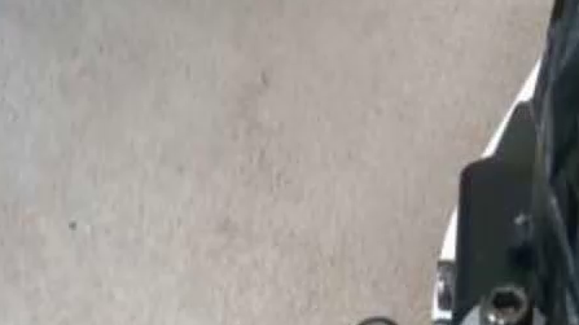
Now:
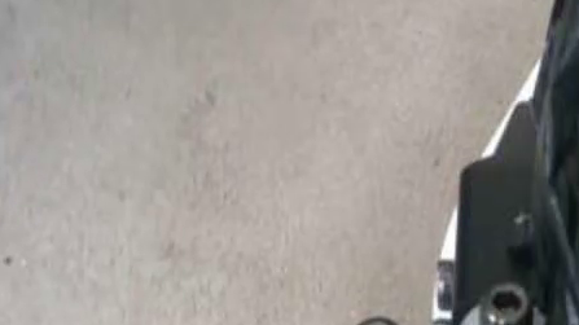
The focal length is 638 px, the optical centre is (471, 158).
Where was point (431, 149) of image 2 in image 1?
[479, 142]
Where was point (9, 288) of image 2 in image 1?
[73, 251]
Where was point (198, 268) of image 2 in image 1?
[253, 244]
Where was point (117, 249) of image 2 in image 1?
[175, 220]
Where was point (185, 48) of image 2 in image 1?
[243, 32]
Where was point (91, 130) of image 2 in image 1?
[152, 105]
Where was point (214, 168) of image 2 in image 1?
[269, 149]
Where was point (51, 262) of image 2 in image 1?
[113, 229]
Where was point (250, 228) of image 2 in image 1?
[303, 208]
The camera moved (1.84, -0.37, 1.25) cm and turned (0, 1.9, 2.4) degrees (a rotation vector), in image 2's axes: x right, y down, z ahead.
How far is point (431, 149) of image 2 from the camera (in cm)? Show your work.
Match in image 1: (479, 142)
Lens distortion: small
Corrected for the turn = (479, 142) rotated by (0, -1.9, -2.4) degrees = (457, 142)
Parallax in x = 457 - 431 = 26 px
Pixels from centre = 457 - 471 = -14 px
Depth = (focal length * move right - pixels from centre * move ahead) / parallax = (638 * 1.84 - (-14) * 1.25) / 26 = (1173.92 - (-17.5)) / 26 = 1191.42 / 26 = 45.8 cm
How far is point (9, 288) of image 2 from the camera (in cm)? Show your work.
Match in image 1: (73, 251)
Lens distortion: small, but non-square pixels can throw off triangulation
Estimated depth ≈ 43.7 cm
